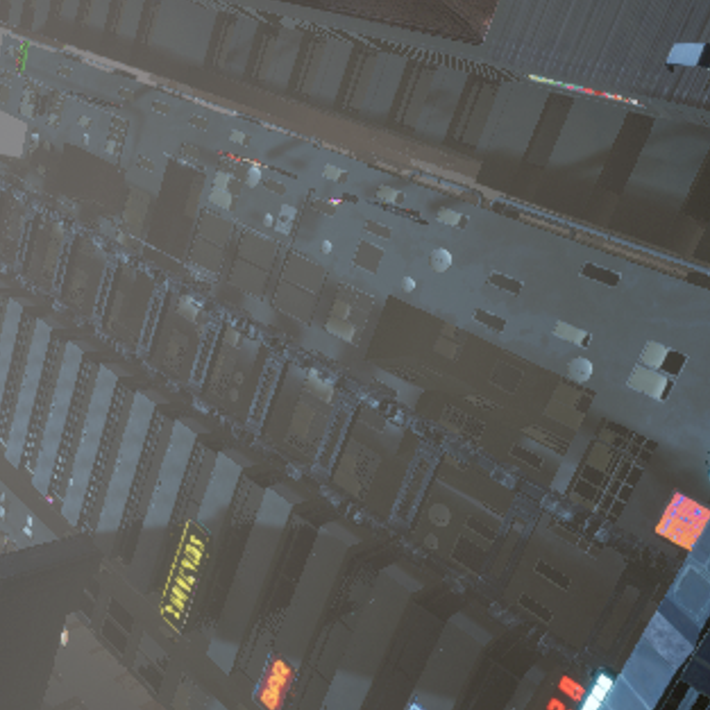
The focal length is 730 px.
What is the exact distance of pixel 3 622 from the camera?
34823 millimetres

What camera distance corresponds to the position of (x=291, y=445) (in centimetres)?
3346

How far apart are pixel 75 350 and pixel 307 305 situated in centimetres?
1338

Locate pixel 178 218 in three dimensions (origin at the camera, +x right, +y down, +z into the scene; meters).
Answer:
(-9.81, -7.43, 38.93)

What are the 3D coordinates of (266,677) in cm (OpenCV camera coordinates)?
(-390, 1374, 3065)

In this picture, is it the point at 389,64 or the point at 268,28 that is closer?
the point at 389,64

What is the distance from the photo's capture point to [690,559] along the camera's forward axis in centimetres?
1387

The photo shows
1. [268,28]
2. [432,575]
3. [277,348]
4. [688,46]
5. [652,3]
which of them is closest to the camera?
[688,46]

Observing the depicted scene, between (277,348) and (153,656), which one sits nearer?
(277,348)

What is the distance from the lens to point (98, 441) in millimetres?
36269

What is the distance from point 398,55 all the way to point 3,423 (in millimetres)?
30172

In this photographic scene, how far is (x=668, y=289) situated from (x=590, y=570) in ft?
33.0

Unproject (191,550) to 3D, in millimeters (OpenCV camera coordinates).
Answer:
(-7580, 8918, 32533)

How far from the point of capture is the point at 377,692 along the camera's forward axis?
92.4ft

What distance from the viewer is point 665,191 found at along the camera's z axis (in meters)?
26.2

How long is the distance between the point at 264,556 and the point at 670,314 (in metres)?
18.2

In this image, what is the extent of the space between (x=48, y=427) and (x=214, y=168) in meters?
16.8

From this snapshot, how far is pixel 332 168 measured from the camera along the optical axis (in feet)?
104

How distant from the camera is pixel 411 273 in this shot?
29769 mm

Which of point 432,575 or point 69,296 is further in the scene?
point 69,296

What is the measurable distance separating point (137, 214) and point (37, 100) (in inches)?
446

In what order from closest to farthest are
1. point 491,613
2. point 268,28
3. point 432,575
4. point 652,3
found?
point 652,3 < point 491,613 < point 432,575 < point 268,28

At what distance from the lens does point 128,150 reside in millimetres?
38714
